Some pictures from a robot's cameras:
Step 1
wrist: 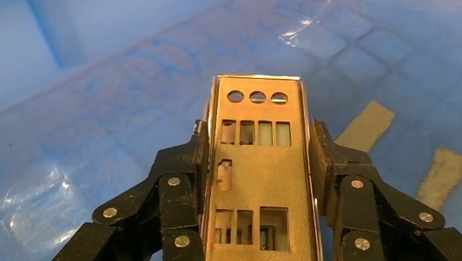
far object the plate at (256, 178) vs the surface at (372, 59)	the surface at (372, 59)
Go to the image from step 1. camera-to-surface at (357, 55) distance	25 cm
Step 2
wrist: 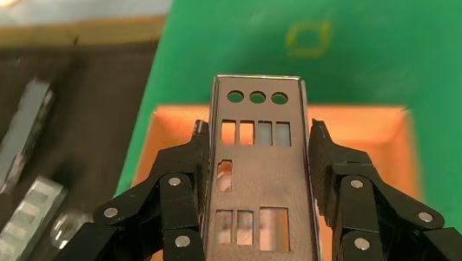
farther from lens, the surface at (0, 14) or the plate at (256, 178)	the surface at (0, 14)
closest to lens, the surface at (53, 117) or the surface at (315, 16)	the surface at (315, 16)
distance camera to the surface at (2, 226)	43 cm
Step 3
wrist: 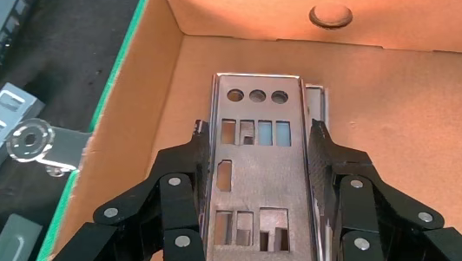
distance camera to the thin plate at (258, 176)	16 cm
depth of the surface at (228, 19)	24 cm
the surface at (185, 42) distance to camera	26 cm
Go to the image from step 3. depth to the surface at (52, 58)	37 cm
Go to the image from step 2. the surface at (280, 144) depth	17 cm
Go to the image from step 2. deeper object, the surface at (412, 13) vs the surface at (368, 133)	the surface at (412, 13)
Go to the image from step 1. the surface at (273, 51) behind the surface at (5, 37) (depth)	4 cm
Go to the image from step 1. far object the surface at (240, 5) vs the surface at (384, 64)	the surface at (240, 5)
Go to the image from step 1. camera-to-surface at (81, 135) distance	22 cm
